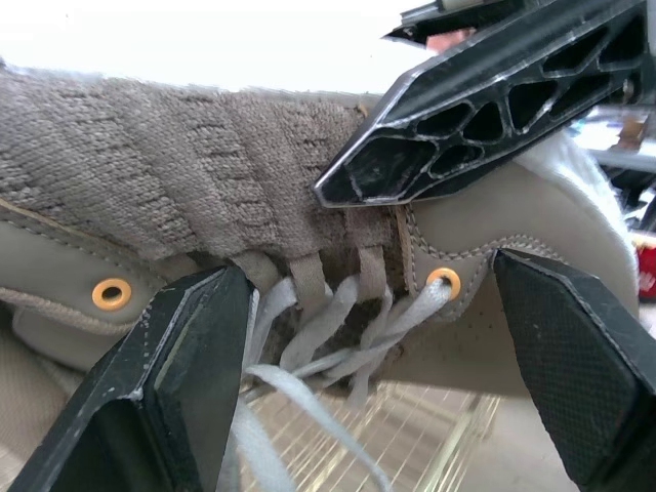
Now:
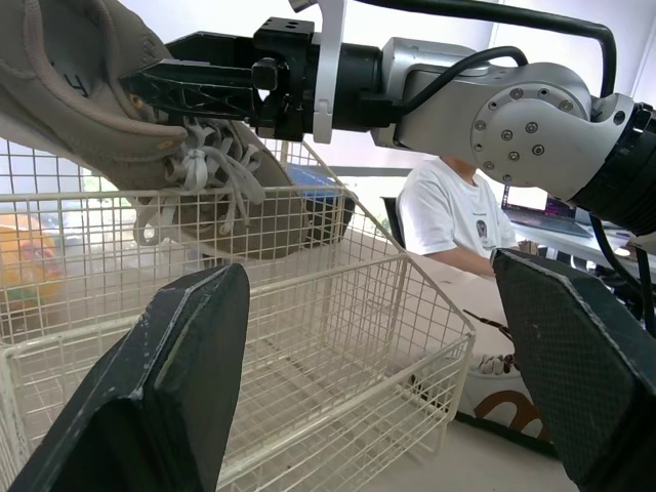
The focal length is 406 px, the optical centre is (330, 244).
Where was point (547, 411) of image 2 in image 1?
on the gripper
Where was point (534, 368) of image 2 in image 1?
on the gripper
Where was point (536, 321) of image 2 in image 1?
on the gripper
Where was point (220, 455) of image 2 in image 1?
on the gripper
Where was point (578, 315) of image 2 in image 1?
on the gripper
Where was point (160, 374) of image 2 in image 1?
on the gripper
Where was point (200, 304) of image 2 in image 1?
on the gripper
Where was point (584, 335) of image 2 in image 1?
on the gripper
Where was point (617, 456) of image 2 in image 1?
on the gripper
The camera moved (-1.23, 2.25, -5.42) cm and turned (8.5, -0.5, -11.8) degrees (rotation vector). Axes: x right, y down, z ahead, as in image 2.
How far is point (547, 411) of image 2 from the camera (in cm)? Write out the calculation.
Same point in image 1: it moves with the camera, so can't triangulate
Estimated depth ≈ 7.6 cm
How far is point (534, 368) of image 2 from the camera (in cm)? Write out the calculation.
Same point in image 1: it moves with the camera, so can't triangulate
Estimated depth ≈ 8.1 cm
